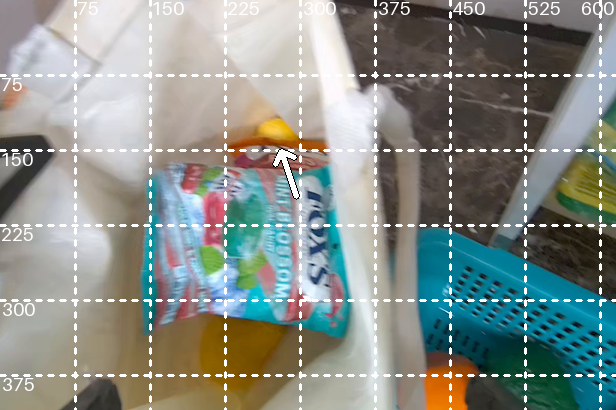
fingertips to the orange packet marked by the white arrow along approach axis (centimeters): 28
